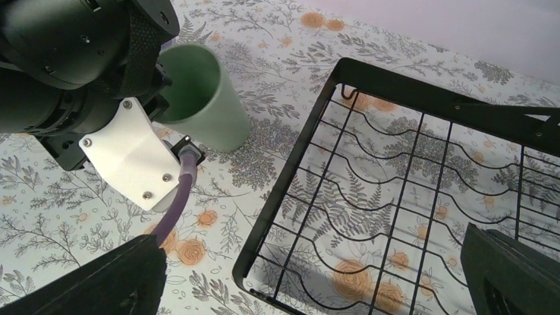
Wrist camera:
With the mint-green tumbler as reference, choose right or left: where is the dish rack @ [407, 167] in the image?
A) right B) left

A) right

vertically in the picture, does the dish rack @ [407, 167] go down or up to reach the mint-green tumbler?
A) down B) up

B) up

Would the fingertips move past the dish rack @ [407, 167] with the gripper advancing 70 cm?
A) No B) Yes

B) Yes

